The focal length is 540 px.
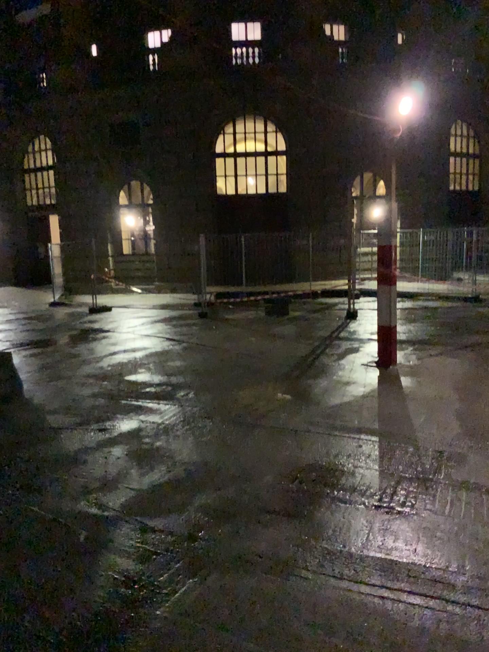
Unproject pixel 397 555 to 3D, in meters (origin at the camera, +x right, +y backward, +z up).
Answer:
(0.73, -2.57, -1.12)

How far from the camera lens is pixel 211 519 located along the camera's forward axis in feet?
9.70

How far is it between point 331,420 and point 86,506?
88.0 inches

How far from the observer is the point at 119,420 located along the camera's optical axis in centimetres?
471

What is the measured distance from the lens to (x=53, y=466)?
3.74 metres

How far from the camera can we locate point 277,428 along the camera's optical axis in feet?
14.7

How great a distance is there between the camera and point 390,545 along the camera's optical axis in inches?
105

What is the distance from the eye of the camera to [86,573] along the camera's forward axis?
2.46 metres

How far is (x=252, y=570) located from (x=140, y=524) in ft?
2.39

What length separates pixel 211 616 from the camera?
7.06ft

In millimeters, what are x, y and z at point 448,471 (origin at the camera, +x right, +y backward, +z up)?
(1330, -3529, -990)

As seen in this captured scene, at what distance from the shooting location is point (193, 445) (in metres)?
4.11

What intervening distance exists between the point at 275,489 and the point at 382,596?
1.14 meters

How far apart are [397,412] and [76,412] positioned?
2876mm

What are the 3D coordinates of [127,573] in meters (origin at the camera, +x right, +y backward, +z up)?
(-0.52, -2.45, -1.15)

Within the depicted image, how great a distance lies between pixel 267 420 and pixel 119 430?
4.07 ft

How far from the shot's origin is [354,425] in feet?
14.7
